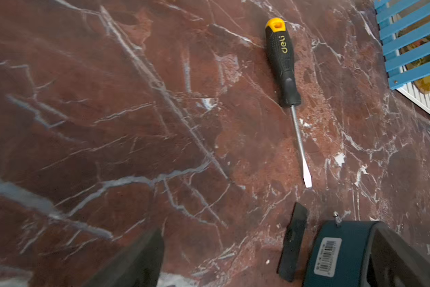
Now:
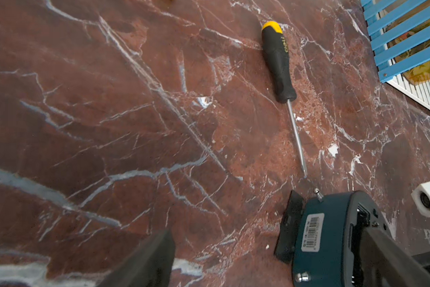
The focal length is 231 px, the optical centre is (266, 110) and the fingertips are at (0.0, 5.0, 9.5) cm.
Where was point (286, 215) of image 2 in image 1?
[290, 230]
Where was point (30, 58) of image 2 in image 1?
[21, 48]
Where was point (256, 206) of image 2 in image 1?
[258, 218]
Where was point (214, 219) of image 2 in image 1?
[213, 231]
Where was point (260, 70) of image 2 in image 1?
[268, 72]
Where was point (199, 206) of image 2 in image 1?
[198, 216]
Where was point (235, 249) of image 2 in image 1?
[234, 264]
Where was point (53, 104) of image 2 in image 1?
[44, 100]
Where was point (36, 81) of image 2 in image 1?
[27, 74]
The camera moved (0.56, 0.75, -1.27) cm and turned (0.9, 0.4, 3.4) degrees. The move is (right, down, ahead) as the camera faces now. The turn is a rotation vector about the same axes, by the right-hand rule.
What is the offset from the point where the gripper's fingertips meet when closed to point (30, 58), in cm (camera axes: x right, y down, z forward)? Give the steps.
In image 1: (21, 48)
Lens distortion: small
With the camera's turn undone = (21, 48) rotated by (-0.9, -0.4, -3.4) degrees = (15, 66)
Disparity in x = 15 − 30 = -15 px
Pixels from centre = 15 − 266 = -251 px
Depth = (focal length × move right − pixels from centre × move ahead) / disparity = (231 × 0.56 − (-251) × (-1.27)) / (-15) = (129.36 − 318.77) / (-15) = -189.41 / (-15) = 12.6 cm
Right of the camera ≈ -12.9 cm
Down from the camera ≈ -2.7 cm
From the fingertips = (right, down, depth) − fingertips = (-12.9, -2.7, 12.6) − (0.0, 5.0, 9.5) = (-12.9, -7.7, 3.1) cm
Between the fingers? no
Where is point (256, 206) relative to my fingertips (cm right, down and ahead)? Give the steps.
In image 1: (258, 218)
Lens distortion: small
With the camera's turn undone = (258, 218) rotated by (-0.9, -0.4, -3.4) degrees = (263, 223)
Disparity in y = 223 − 206 = 17 px
Pixels from centre = 223 − 110 = 113 px
Depth = (focal length × move down − pixels from centre × move ahead) / disparity = (231 × 0.75 − 113 × (-1.27)) / 17 = (173.25 − (-143.51)) / 17 = 316.76 / 17 = 18.6 cm
Right of the camera ≈ -0.8 cm
Down from the camera ≈ 7.2 cm
From the fingertips = (right, down, depth) − fingertips = (-0.8, 7.2, 18.6) − (0.0, 5.0, 9.5) = (-0.8, 2.2, 9.1) cm
Between the fingers? no
